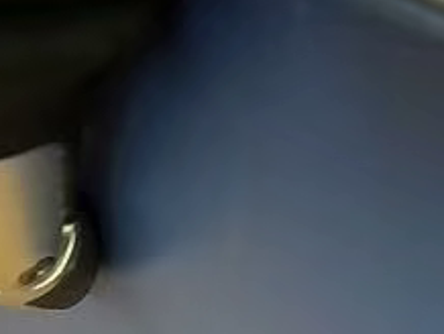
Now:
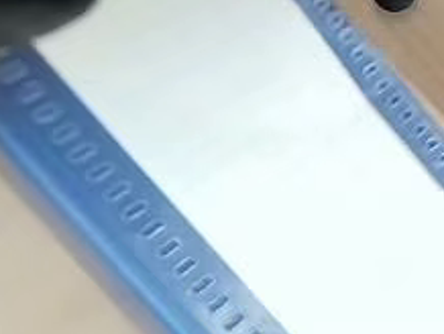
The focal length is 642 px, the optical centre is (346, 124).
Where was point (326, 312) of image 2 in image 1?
out of view
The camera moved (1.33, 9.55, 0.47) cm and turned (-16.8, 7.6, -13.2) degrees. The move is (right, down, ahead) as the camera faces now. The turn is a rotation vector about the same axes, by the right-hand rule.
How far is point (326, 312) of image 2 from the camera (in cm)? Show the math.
Same point in image 1: out of view, so can't triangulate
Depth by eye ≈ 10.6 cm
